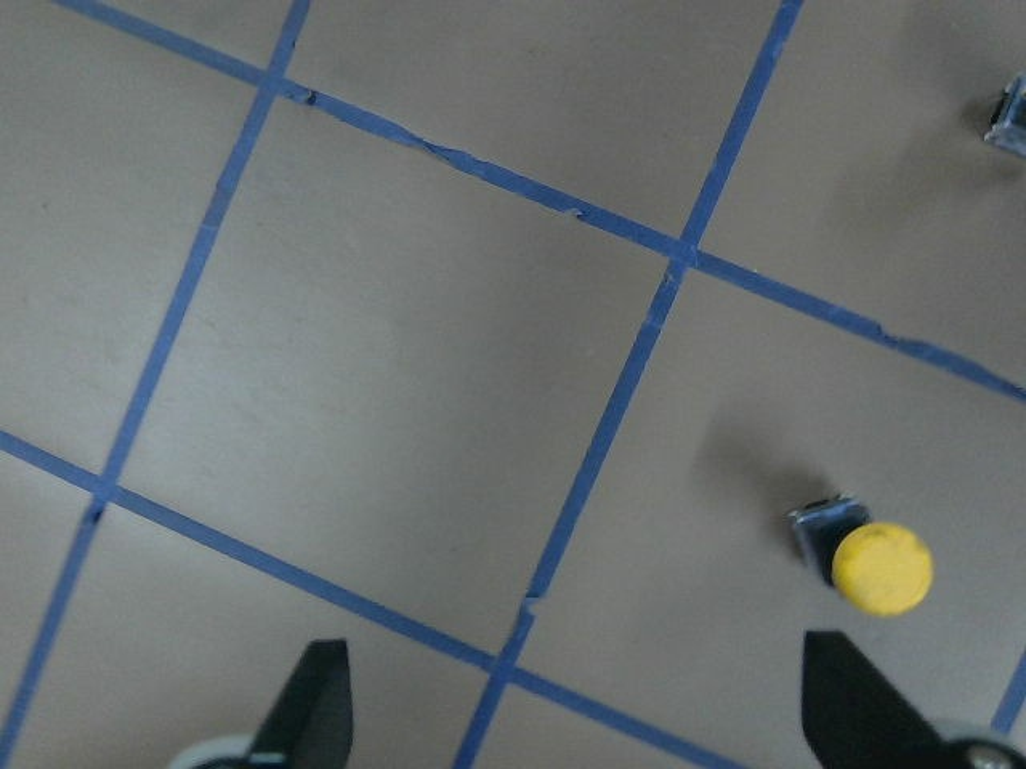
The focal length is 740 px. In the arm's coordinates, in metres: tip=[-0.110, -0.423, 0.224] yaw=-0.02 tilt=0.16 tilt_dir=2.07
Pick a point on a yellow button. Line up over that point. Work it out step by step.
Yellow button: at (880, 566)
Going straight down, the gripper lands at: (577, 516)
Error right in the image ≈ 0.125 m
Error up in the image ≈ -0.011 m
Image right, in the arm's axes = (cos(yaw), sin(yaw)) = (cos(-0.02), sin(-0.02)) = (1.000, -0.020)
Image up, in the arm's axes = (-sin(yaw), cos(yaw)) = (0.020, 1.000)
Move = error right * image right + error up * image up = 0.125 * (1.000, -0.020) + (-0.011) * (0.020, 1.000) = (0.125, -0.013) m
Target = tip + move = (-0.110, -0.423) + (0.125, -0.013) = (0.015, -0.436) m
Distance to move = sqrt(0.125^2 + (-0.013)^2) = 0.126 m
Lined up before the move (within 0.02 m)? 0.126 >= 0.02, so no
